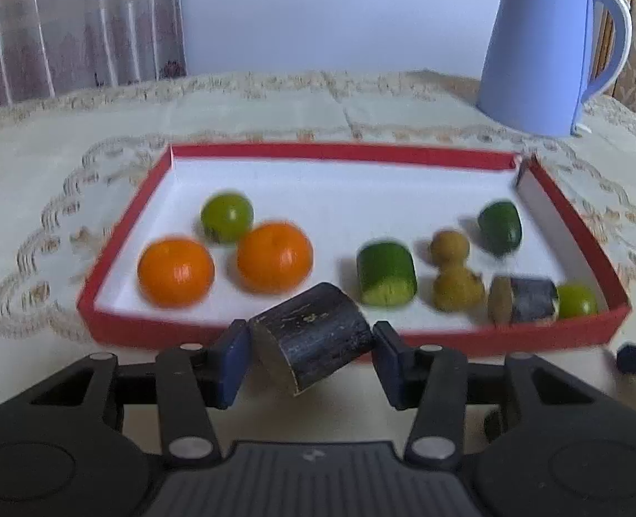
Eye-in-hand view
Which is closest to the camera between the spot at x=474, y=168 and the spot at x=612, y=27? spot at x=474, y=168
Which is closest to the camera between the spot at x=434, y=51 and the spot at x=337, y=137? spot at x=337, y=137
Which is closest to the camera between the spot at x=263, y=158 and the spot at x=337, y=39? spot at x=263, y=158
